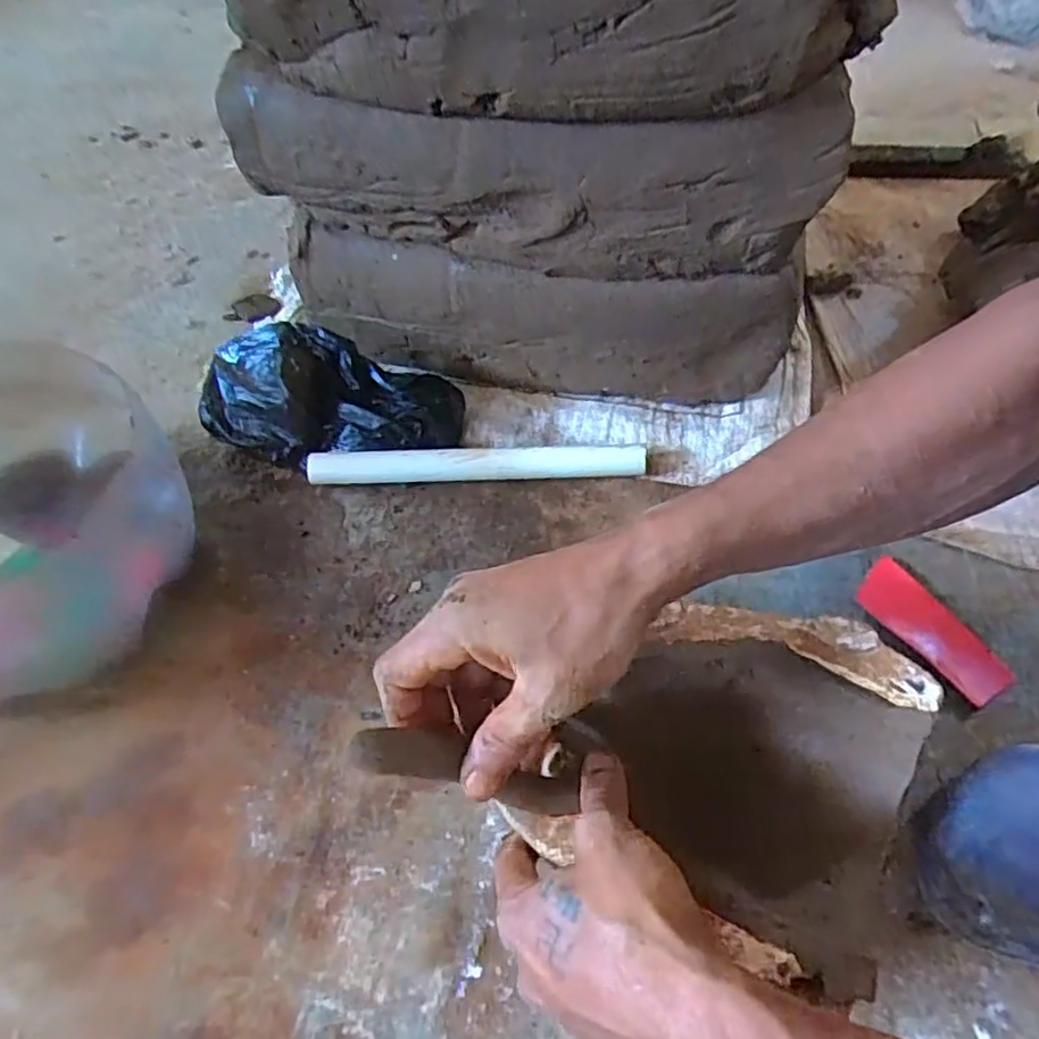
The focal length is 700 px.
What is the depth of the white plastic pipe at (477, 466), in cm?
56.6
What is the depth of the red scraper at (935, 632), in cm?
48.6
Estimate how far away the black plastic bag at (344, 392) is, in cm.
57.8
